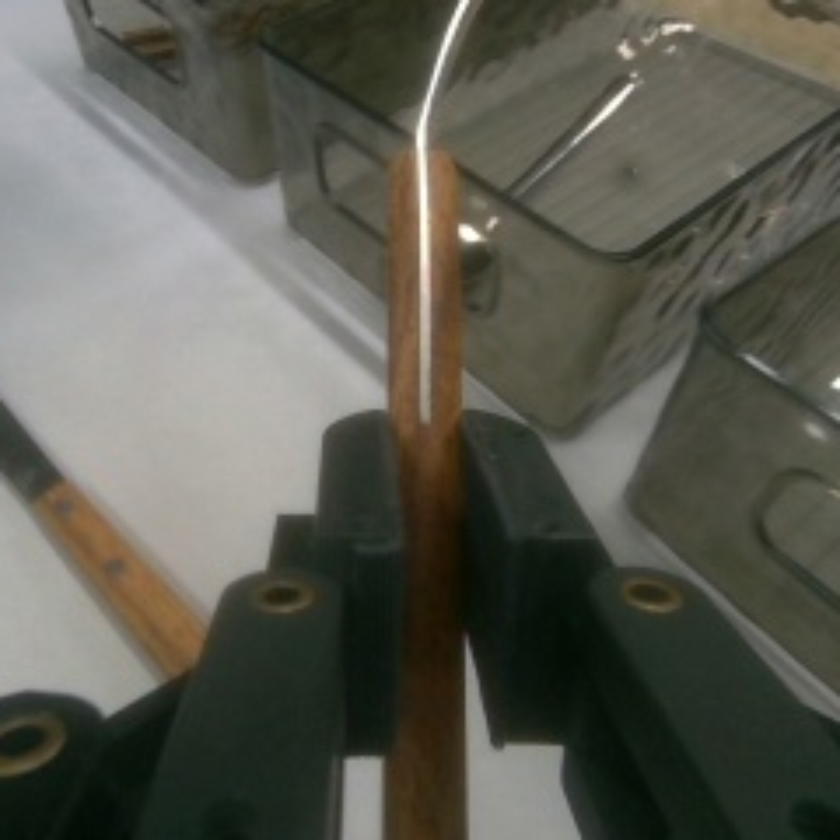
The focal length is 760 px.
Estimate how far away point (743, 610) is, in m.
0.20
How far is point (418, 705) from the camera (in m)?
0.09
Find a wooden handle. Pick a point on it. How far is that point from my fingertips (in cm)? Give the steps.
Where the fingertips would meet: pixel (416, 464), depth ≈ 11.2 cm
Wooden handle: pixel (141, 603), depth ≈ 20.1 cm
Forward = object depth - fingertip depth = 20.1 - 11.2 = 8.9 cm
Right of the fingertips ≈ -6.5 cm
Down from the fingertips ≈ 4.2 cm
Distance = √(forward² + right² + down²) = √(8.9² + (-6.5)² + 4.2²) = 11.8 cm
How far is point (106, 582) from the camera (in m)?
0.21
